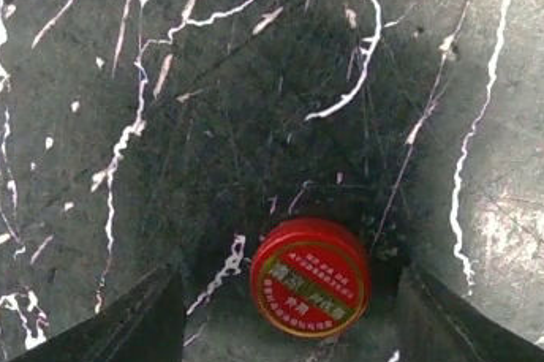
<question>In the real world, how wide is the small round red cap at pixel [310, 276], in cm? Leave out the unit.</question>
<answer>2.5</answer>
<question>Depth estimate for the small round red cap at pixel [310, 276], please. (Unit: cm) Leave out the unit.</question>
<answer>14.4</answer>
